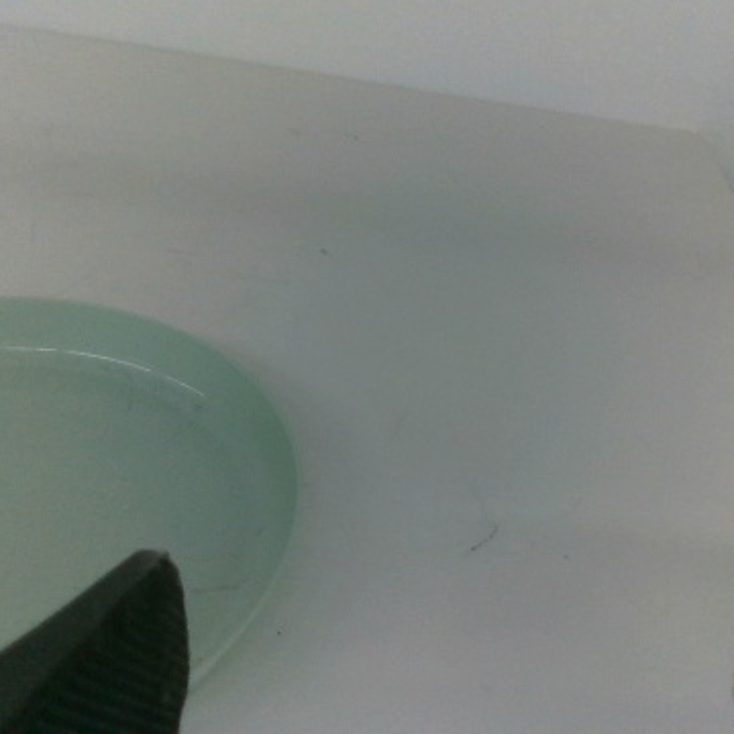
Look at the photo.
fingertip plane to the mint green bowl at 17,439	0.175 metres
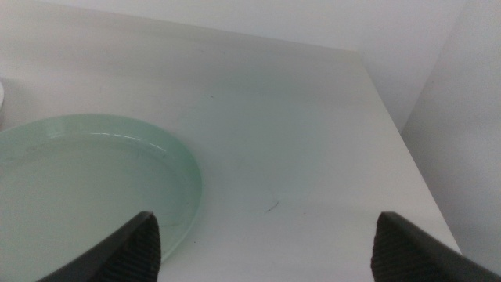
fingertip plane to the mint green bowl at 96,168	0.177 metres
